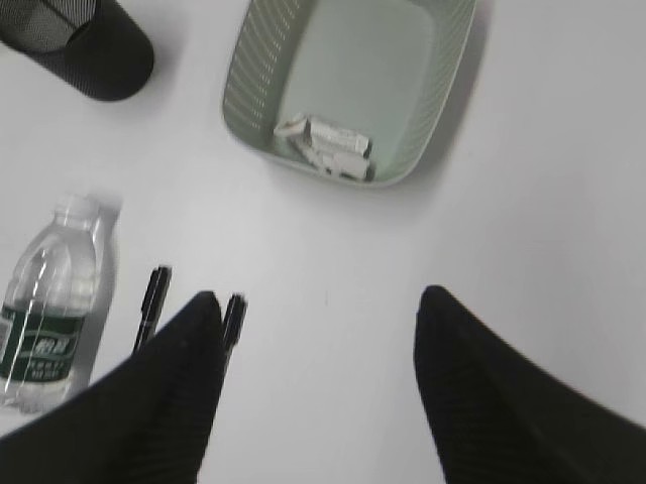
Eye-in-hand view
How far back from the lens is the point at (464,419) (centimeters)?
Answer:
9.0
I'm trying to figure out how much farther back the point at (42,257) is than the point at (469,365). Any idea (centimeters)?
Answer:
31.1
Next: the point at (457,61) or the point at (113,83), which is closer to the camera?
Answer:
point at (457,61)
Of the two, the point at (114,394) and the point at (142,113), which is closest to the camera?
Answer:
point at (114,394)
